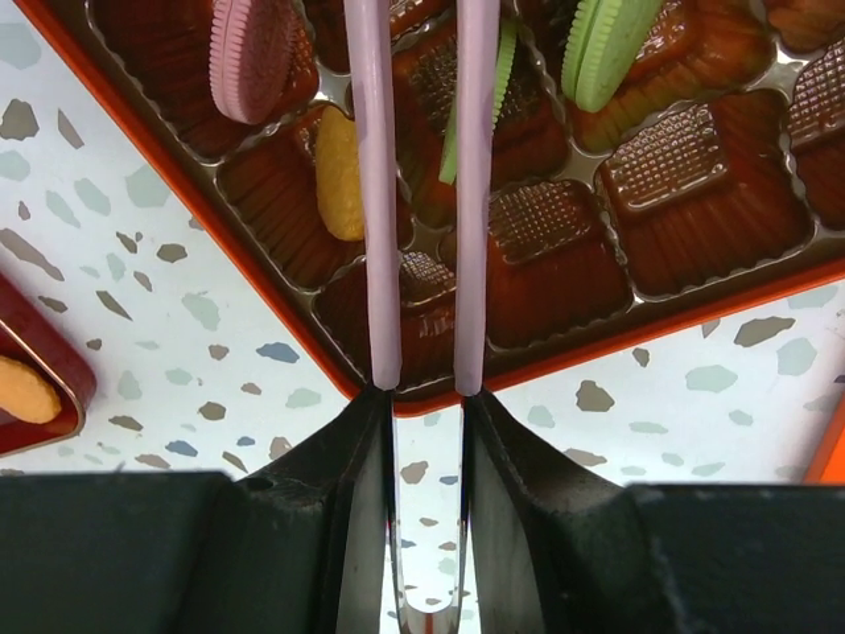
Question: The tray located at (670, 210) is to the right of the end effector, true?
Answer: Yes

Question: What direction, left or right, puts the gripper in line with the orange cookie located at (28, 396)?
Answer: left

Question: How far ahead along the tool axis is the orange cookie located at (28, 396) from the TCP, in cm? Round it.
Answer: 6

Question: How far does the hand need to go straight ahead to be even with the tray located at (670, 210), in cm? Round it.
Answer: 4

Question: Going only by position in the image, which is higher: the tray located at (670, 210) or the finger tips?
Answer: The tray located at (670, 210)

